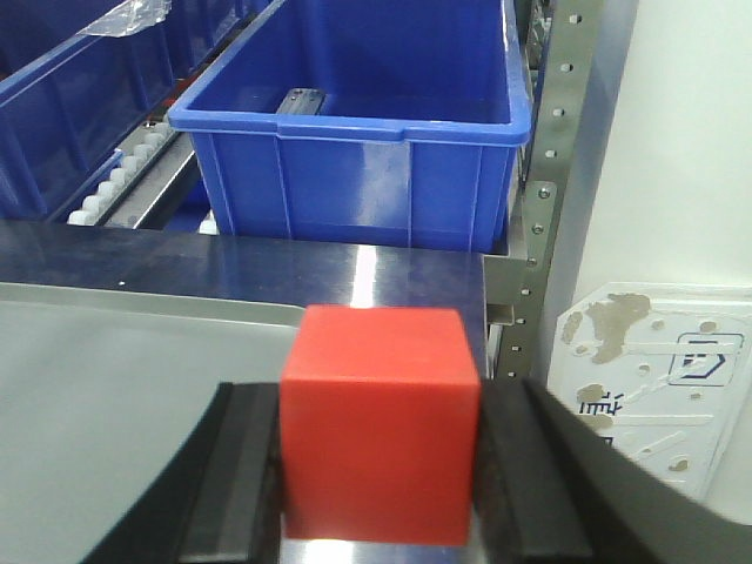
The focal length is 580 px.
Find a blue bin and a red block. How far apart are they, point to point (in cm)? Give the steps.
Blue bin: at (403, 159), depth ≈ 55.8 cm
Red block: at (382, 387), depth ≈ 9.9 cm
Gap across the image ≈ 12.3 cm
Depth gap = 55.8 - 9.9 = 45.9 cm
Total distance = √(gap across the image² + depth gap²) = √(12.3² + 45.9²) = 47.5 cm
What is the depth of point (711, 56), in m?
0.671
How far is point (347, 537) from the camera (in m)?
0.109
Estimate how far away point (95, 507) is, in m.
0.352
